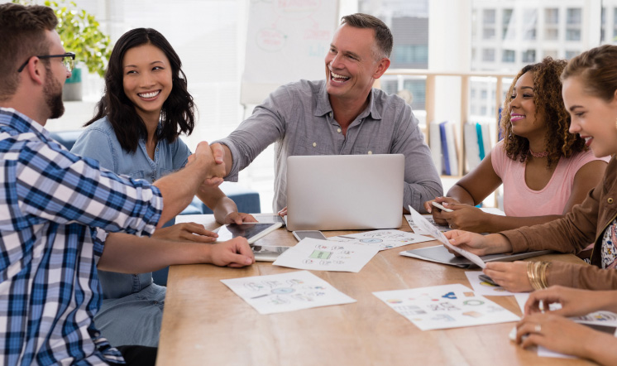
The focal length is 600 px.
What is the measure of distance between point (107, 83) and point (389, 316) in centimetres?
140

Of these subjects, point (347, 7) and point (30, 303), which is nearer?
point (30, 303)

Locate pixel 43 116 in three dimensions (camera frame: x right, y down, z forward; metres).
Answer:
(-0.58, -0.15, 1.33)

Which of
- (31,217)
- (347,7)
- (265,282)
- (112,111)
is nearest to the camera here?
(31,217)

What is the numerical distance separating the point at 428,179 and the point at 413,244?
587mm

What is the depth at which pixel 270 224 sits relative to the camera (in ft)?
6.13

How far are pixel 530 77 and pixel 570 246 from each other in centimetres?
73

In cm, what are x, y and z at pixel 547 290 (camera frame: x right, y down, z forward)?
(46, 21, 117)

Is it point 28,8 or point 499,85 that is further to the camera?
point 499,85

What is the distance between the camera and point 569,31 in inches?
173

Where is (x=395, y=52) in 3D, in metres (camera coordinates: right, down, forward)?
(0.71, -1.06, 4.91)

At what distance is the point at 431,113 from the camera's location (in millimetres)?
3951

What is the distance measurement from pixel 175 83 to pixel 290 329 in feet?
4.61

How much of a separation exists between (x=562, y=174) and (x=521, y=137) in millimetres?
211

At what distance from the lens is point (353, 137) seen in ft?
7.80

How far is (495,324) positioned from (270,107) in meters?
1.46

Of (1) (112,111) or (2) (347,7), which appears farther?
(2) (347,7)

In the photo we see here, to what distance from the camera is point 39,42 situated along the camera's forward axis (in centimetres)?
130

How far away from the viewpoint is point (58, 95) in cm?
134

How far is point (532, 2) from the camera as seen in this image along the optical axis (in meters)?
4.43

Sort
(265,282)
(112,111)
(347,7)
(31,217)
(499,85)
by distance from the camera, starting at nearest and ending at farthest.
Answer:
1. (31,217)
2. (265,282)
3. (112,111)
4. (499,85)
5. (347,7)

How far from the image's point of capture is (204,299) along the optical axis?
1269 mm

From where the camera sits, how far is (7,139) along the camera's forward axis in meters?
1.13
